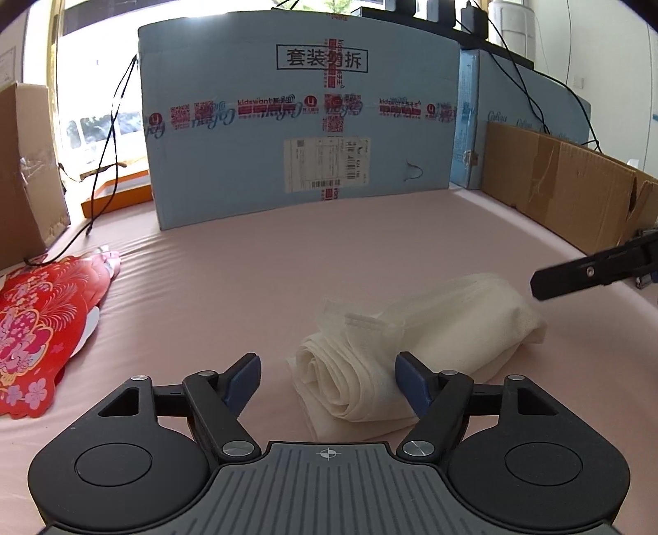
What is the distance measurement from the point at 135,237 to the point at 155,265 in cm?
11.1

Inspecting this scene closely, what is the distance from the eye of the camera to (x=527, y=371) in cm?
17.6

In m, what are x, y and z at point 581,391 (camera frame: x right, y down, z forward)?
(0.180, 0.076, 0.154)

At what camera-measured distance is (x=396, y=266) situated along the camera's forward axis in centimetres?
29.2

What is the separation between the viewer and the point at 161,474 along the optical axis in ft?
0.15

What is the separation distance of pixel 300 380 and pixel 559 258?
0.36m

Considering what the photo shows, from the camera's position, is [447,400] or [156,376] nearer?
[447,400]

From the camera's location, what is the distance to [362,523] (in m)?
0.04

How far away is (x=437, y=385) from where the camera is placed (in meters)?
0.10

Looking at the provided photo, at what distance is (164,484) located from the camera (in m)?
0.04

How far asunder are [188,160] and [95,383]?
0.948ft

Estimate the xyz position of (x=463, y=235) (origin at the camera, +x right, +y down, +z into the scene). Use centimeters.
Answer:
(16.8, -6.2, 35.7)

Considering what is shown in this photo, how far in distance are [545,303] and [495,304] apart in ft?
0.40

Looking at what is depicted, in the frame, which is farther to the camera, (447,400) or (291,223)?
(291,223)

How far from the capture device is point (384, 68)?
1.200 feet

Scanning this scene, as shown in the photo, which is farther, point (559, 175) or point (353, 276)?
point (559, 175)

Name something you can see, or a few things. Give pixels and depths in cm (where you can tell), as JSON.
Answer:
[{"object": "red paper decoration", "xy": [37, 325]}, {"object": "brown cardboard box", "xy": [571, 185], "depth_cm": 32.4}, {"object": "big light-blue carton", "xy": [300, 119], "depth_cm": 36.9}, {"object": "white mesh shopping bag", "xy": [415, 342]}]

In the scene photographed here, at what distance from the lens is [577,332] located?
20.5 cm
